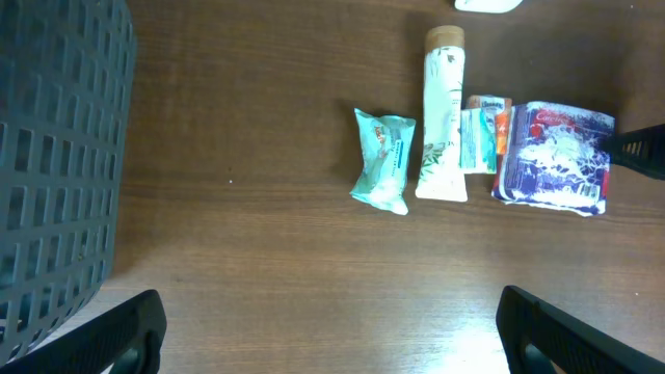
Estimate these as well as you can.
Operator: The dark slatted basket @ (52, 156) sideways from the fingers: how far, in millimetres?
Robot: left: 202mm
Operator: How far forward until the jaws are level with the dark slatted basket @ (52, 156), in millimetres?
Robot: 153mm
